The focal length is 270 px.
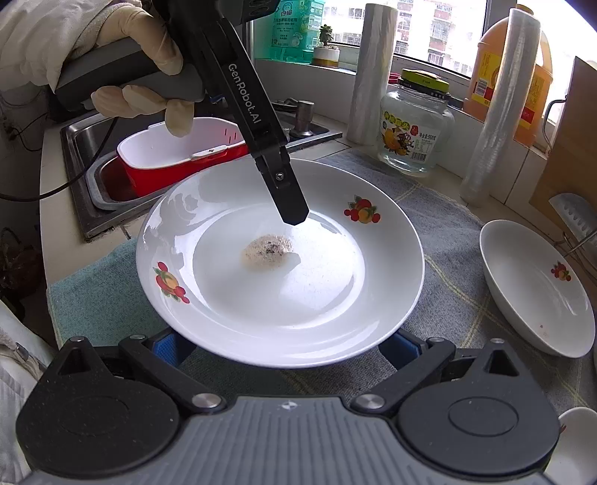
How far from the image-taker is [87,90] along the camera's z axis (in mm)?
129

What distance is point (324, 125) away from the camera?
48.9cm

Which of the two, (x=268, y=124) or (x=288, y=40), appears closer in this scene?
(x=268, y=124)

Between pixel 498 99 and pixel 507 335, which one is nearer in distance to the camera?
pixel 507 335

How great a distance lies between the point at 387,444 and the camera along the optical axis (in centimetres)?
4.1

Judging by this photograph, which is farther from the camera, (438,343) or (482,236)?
(482,236)

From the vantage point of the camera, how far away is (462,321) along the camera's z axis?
0.622ft

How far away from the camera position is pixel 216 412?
0.170 ft

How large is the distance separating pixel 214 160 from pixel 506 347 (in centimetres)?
35.7

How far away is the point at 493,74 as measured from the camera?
0.881 ft

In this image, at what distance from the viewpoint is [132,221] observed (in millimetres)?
256

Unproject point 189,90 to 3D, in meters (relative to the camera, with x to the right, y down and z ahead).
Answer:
(-0.065, -0.109, 0.151)

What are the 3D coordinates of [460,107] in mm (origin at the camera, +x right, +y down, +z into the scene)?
(291, -252, 354)

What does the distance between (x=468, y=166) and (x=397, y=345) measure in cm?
34.4

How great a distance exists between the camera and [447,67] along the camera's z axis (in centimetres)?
40.8

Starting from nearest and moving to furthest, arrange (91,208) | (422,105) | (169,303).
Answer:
(169,303), (91,208), (422,105)

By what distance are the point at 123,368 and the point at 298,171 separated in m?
0.18

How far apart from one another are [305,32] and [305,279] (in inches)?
24.45

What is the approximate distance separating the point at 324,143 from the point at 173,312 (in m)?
0.38

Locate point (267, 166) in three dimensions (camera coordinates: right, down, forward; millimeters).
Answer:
(-11, -47, 142)

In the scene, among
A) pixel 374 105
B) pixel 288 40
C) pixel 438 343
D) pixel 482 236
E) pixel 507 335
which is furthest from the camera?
pixel 288 40

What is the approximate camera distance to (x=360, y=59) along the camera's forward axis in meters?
0.35

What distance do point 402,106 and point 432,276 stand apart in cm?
24.6
